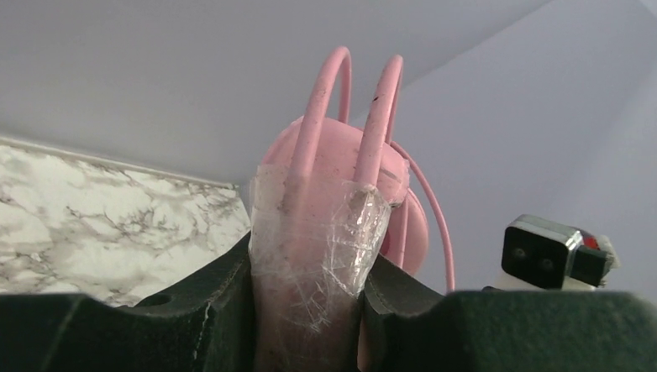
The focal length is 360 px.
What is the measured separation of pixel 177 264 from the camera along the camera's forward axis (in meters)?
0.591

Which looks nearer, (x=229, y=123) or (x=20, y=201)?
(x=20, y=201)

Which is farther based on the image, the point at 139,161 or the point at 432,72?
the point at 432,72

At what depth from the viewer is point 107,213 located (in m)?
0.514

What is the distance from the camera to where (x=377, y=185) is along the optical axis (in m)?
0.099

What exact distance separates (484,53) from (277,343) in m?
0.841

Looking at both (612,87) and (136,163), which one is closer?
(136,163)

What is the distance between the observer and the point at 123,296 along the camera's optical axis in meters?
0.471

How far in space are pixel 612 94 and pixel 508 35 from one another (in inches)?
8.97

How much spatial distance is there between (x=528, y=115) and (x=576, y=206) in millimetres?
201

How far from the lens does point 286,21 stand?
1.588 ft

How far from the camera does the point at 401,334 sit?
5.0cm

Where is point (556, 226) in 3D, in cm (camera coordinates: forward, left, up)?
(25.2, -15.8, -2.8)

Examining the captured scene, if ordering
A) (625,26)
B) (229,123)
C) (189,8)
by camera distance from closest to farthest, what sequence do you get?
(189,8) < (229,123) < (625,26)

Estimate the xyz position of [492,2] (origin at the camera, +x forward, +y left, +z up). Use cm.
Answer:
(66.1, -30.0, 33.7)

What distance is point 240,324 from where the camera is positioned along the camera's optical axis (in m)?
0.087

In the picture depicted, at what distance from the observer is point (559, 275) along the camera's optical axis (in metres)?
0.243

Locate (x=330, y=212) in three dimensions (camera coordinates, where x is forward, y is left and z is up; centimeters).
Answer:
(8.6, 0.0, -0.6)

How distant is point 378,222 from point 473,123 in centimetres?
75.8

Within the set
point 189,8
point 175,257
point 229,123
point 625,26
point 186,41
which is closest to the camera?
point 189,8

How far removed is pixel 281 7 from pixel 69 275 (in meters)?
0.412

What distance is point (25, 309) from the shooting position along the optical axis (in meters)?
0.033

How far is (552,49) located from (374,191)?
2.723 feet
